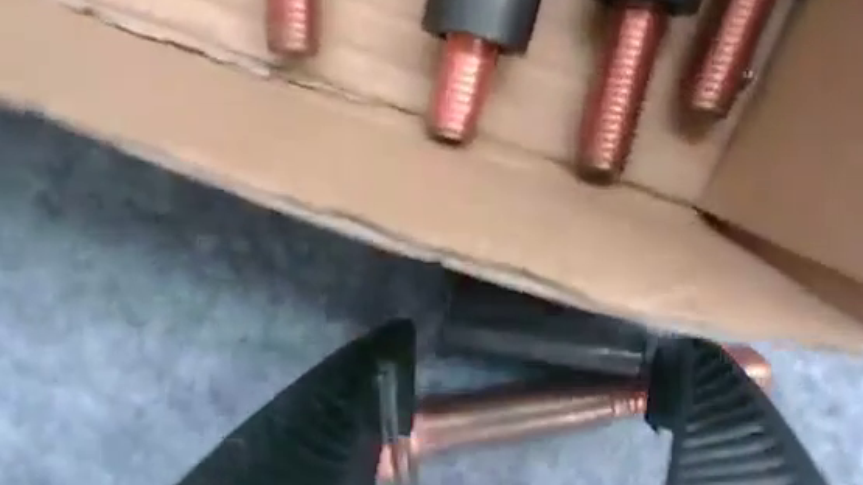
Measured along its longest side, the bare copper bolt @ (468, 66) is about 1.8 cm.
